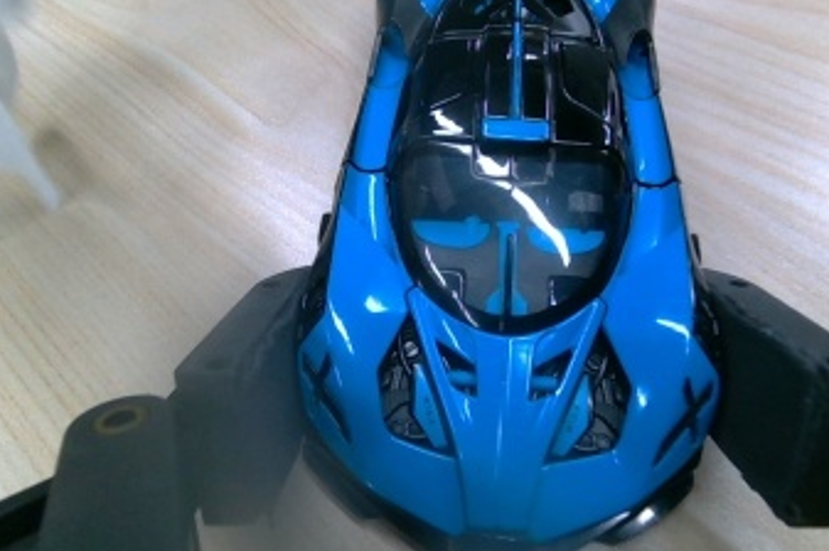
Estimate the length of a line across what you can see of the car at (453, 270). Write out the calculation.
Real span ≈ 5.7 cm
Endpoints: (311, 270), (699, 270)
Apparent span = 699 - 311 = 388 px
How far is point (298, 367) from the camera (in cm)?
7.7
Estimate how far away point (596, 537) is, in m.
0.069
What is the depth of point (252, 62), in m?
0.151
